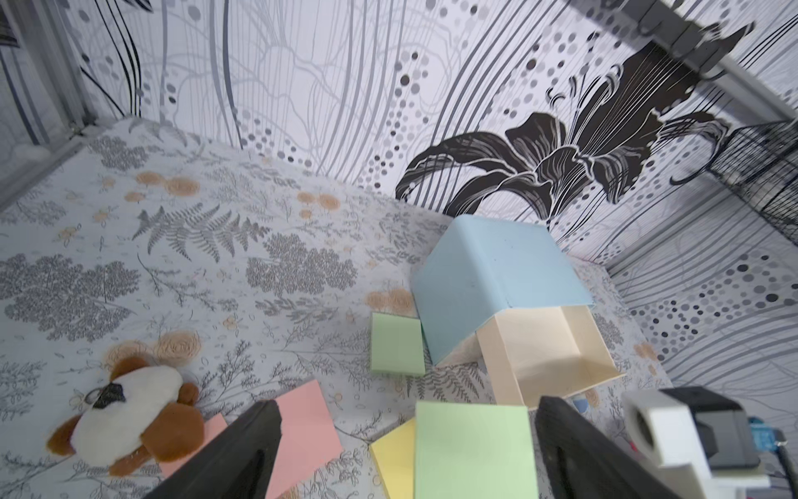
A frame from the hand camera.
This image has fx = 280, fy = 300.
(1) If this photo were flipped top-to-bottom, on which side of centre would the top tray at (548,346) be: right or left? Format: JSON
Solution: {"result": "right"}
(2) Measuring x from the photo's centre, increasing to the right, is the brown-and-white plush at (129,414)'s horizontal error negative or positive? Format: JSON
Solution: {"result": "negative"}
